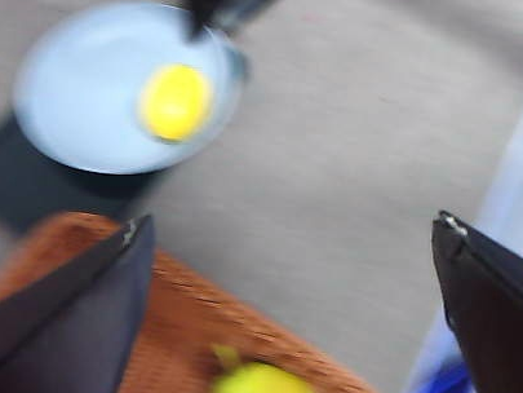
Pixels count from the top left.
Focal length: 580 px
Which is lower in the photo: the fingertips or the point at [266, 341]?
The point at [266, 341].
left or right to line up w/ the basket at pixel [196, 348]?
Left.
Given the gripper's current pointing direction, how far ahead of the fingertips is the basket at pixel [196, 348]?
Approximately 25.2 centimeters.
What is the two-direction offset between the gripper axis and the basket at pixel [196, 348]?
Left by 7.7 centimeters and down by 26.1 centimeters.
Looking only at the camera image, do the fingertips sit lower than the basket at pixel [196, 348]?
No.
